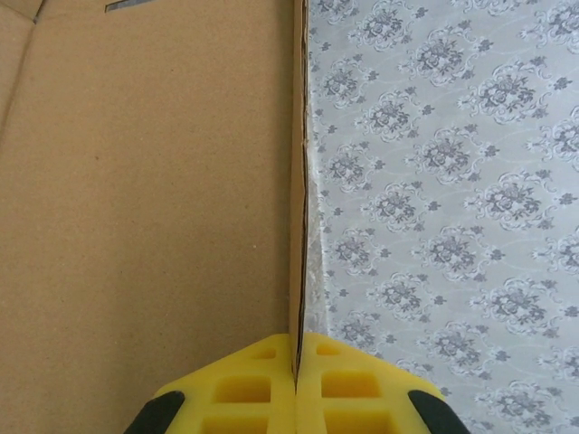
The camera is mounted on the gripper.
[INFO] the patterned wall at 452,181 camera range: 0.414 m.
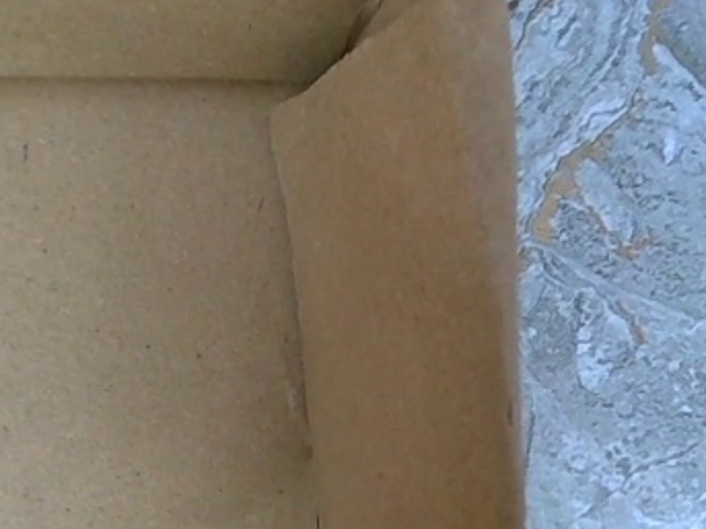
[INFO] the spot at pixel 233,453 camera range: 0.113 m.
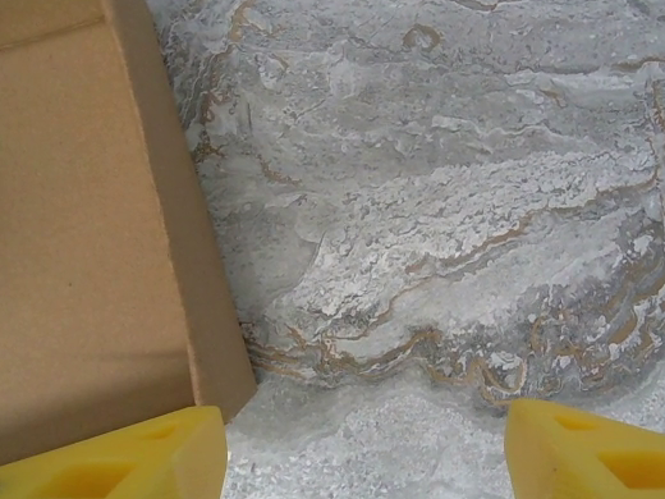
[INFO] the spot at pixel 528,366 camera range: 0.189 m.
